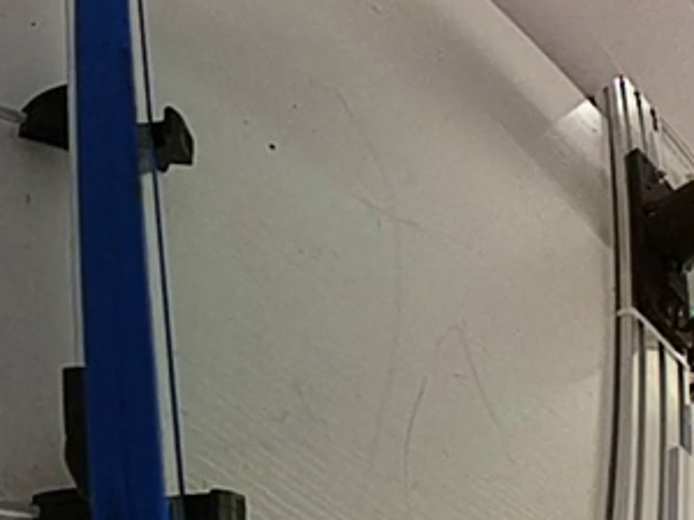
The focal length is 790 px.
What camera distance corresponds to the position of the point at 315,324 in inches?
14.29

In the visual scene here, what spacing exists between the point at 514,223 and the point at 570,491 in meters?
0.181

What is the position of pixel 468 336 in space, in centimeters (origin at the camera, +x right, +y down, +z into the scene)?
(6.8, 4.2, 43.8)

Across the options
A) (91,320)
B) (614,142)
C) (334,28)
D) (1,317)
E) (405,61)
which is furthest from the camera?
(614,142)

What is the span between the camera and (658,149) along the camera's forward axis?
76.2 centimetres

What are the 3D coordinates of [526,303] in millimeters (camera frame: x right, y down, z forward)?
(114, 27, 493)

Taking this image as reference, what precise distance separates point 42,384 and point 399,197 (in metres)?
0.248

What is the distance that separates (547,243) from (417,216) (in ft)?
0.451

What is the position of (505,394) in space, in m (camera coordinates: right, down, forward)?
(0.091, 0.075, 0.439)

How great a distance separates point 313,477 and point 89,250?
0.276 meters

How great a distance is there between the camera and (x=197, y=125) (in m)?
0.369

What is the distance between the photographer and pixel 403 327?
403 mm

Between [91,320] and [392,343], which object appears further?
[392,343]

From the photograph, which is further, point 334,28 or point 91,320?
point 334,28

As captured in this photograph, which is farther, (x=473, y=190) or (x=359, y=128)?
(x=473, y=190)

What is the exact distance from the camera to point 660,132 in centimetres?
78.8

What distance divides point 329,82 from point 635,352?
0.946 feet

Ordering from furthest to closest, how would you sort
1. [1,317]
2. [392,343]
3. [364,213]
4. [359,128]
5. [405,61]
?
[405,61] > [359,128] > [364,213] > [392,343] > [1,317]

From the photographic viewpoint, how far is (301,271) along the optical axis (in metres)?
0.371

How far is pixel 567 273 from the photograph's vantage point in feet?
1.800

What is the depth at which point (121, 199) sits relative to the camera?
0.066m

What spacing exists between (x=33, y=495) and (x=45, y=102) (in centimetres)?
15.7

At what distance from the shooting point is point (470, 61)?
1.961ft
